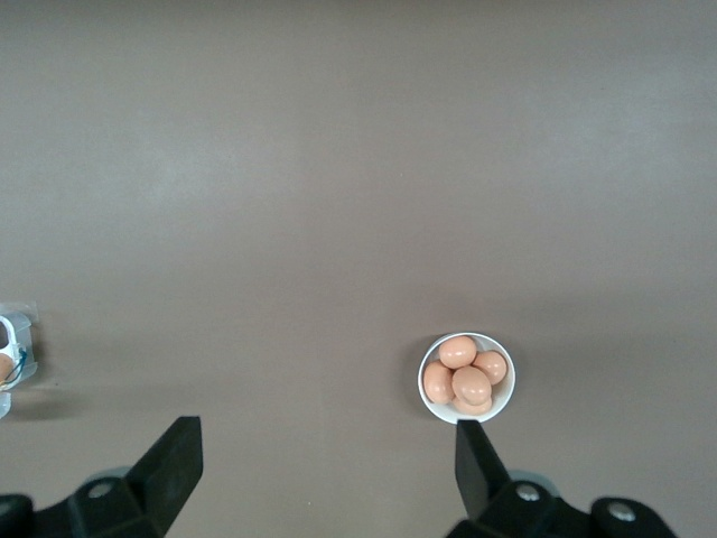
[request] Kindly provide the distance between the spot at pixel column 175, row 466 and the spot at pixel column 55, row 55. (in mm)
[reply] The spot at pixel column 55, row 55 lies at a distance from the spot at pixel column 175, row 466 of about 616 mm.
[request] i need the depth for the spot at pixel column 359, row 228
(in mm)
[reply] The z-distance from the camera to the spot at pixel column 359, row 228 is 553 mm.
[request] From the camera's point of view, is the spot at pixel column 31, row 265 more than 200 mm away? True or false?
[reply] True
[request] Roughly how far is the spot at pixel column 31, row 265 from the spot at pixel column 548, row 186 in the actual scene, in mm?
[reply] The spot at pixel column 548, row 186 lies at a distance from the spot at pixel column 31, row 265 of about 681 mm.
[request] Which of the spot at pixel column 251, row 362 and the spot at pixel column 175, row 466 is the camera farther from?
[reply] For the spot at pixel column 251, row 362 versus the spot at pixel column 175, row 466, the deeper object is the spot at pixel column 251, row 362.
